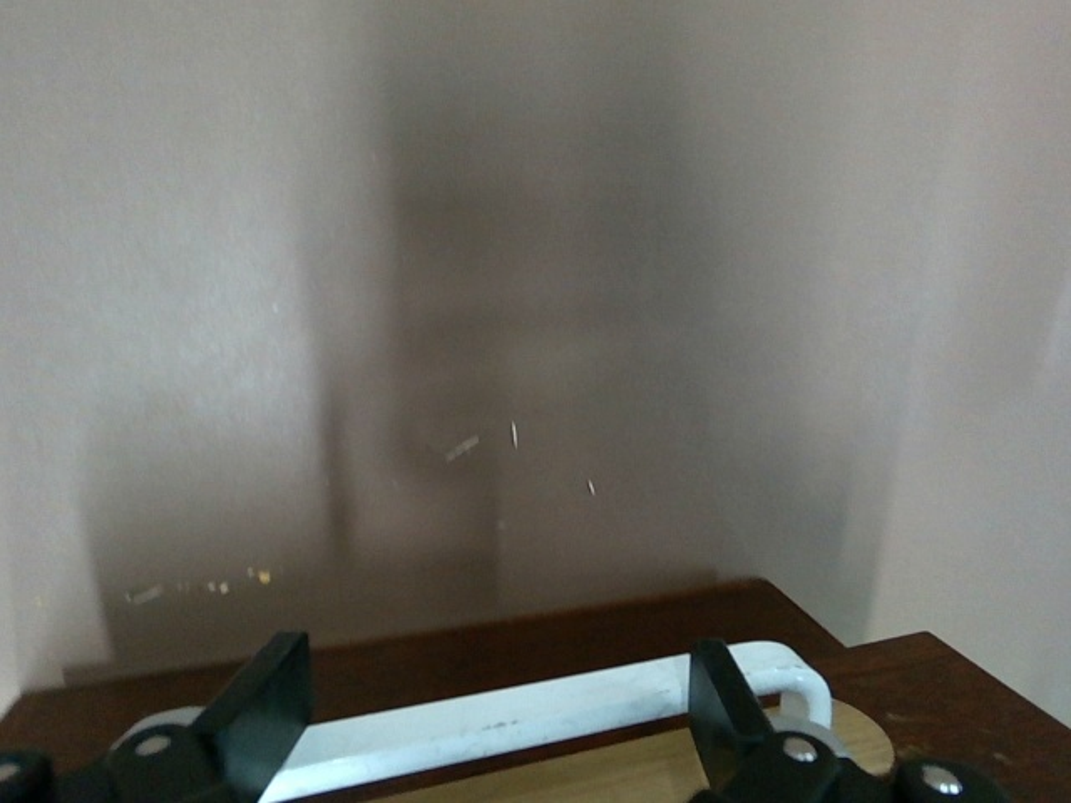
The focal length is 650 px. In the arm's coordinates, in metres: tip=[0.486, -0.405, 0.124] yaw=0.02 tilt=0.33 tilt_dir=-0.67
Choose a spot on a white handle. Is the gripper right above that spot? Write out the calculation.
White handle: at (554, 721)
Where the gripper would land: (440, 467)
Offset right in the picture ~ 0.012 m
Offset up in the picture ~ -0.014 m
Picture right, in the arm's axes = (cos(yaw), sin(yaw)) = (cos(0.02), sin(0.02)) = (1.000, 0.020)
Picture up, in the arm's axes = (-sin(yaw), cos(yaw)) = (-0.020, 1.000)
Move = offset right * picture right + offset up * picture up = 0.012 * (1.000, 0.020) + (-0.014) * (-0.020, 1.000) = (0.012, -0.014) m
Target = tip + move = (0.486, -0.405) + (0.012, -0.014) = (0.498, -0.419) m
Distance to move = sqrt(0.012**2 + (-0.014)**2) = 0.018 m
Lined up (within 0.02 m)? 0.018 < 0.02, so yes
